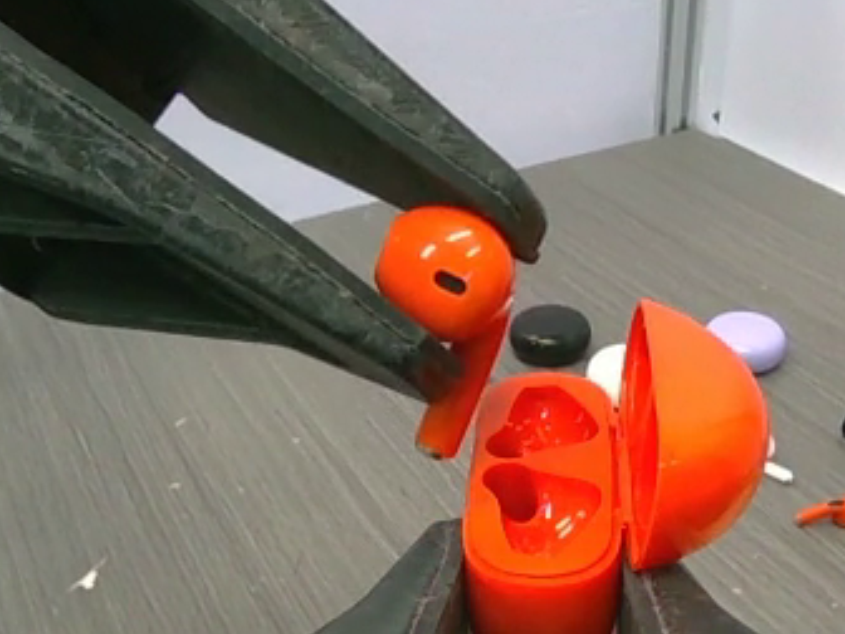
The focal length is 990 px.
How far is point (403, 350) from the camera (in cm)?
11.2
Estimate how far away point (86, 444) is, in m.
0.522
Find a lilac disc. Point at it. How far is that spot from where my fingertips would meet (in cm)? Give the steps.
Where the fingertips would meet: pixel (542, 547), depth ~ 14.9 cm
Lilac disc: pixel (763, 340), depth ~ 57.0 cm
Forward = object depth - fingertip depth = 57.0 - 14.9 = 42.1 cm
Right of the fingertips ~ 12.1 cm
Down from the fingertips ~ -6.8 cm
Straight-line distance = sqrt(forward**2 + right**2 + down**2) = sqrt(42.1**2 + 12.1**2 + (-6.8)**2) = 44.3 cm
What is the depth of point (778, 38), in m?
0.834
